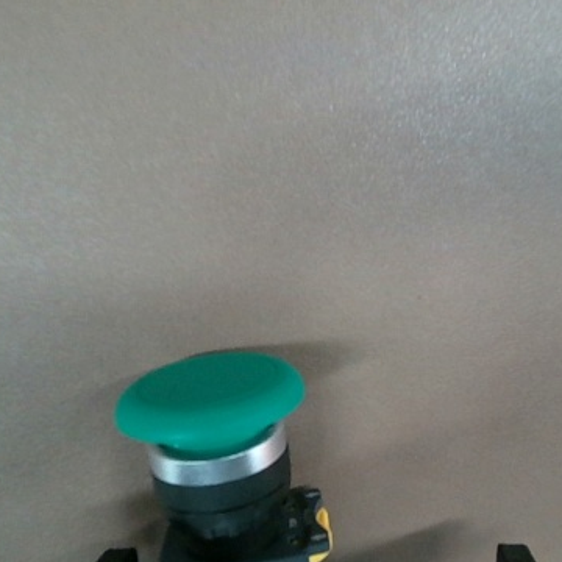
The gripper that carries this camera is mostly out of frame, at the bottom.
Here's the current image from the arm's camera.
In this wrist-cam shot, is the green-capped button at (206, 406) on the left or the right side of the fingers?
left
